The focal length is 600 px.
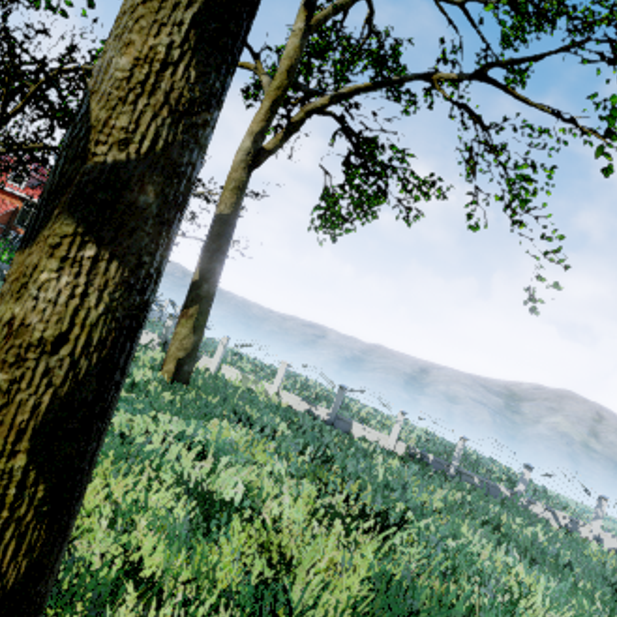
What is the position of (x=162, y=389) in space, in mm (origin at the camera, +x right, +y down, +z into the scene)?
(-4745, 2487, 19878)

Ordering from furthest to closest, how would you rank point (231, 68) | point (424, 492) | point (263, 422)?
1. point (263, 422)
2. point (424, 492)
3. point (231, 68)

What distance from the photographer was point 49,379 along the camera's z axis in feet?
11.1

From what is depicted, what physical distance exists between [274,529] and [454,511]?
32.9 feet

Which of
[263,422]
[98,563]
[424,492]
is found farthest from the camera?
[263,422]

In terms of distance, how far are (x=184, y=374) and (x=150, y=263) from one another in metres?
19.6

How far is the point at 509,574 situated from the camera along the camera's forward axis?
1495 centimetres

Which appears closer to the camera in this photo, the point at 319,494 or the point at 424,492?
the point at 319,494

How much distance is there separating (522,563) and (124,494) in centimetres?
1208

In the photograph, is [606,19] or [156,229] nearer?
[156,229]

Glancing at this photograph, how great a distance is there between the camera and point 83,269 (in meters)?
3.38

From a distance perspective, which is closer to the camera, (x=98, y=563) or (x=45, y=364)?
(x=45, y=364)

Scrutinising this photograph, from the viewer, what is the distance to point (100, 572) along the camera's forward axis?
6.76 m

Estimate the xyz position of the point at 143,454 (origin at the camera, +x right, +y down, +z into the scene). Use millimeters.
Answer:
(-3072, 2637, 11564)

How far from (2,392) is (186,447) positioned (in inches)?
380

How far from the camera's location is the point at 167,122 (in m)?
3.39

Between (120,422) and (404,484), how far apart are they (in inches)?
391

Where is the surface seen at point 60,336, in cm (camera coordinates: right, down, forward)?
(-138, 14, 339)

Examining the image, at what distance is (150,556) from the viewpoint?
8302 mm

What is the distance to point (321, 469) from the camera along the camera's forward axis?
16770mm

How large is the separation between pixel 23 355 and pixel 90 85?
1.61 metres

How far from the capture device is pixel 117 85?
3.32 meters

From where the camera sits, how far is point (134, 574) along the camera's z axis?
7211mm
